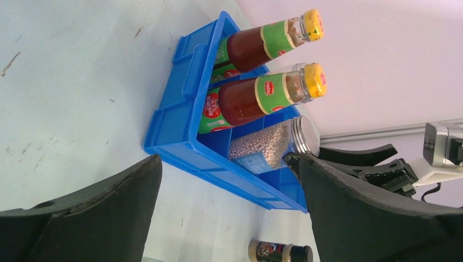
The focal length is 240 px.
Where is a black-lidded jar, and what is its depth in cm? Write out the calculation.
Position in the image: (266, 251)
Edge pixels: (248, 250), (312, 250)
Size in the image = 312 - 248 = 64 px
Real size: about 11.1 cm
Distance = focal length * real size / size in the image = 240 * 11.1 / 64 = 41.6 cm
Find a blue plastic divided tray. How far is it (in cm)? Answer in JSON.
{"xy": [195, 152], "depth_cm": 25.1}
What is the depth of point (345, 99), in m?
0.753
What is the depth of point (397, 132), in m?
0.831
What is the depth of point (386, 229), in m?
0.066
